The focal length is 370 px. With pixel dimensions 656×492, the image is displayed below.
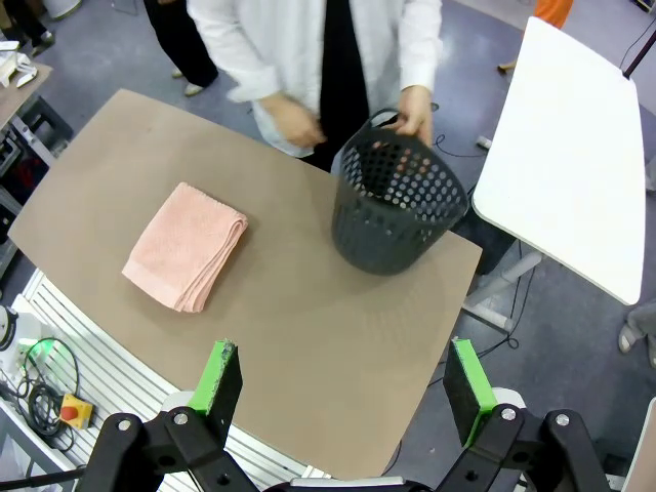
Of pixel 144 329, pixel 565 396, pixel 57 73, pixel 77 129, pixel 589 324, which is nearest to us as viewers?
pixel 144 329

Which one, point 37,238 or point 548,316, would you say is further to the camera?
point 548,316

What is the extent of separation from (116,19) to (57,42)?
700mm

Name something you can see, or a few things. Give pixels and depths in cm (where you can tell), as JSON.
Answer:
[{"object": "towel", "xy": [186, 246], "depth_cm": 74.6}, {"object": "basket", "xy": [395, 207]}]

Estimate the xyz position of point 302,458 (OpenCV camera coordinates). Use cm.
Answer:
(-5.4, 40.8, 65.3)

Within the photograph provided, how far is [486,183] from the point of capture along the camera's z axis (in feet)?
2.96

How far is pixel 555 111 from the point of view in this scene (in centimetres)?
102.5

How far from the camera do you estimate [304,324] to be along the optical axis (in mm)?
752

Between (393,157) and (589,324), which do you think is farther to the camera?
(589,324)

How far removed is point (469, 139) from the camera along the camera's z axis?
2040 millimetres

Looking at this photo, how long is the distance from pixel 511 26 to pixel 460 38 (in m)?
0.68

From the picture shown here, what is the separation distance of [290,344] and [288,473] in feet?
1.07

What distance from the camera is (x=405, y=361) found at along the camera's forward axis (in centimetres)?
73.0

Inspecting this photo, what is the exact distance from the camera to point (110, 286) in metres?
0.77

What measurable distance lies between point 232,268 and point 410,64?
590 mm

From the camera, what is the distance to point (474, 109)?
213.4 centimetres

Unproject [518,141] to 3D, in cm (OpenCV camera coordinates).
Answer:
(55.5, -32.6, 96.2)

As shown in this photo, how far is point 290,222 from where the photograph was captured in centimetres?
83.5
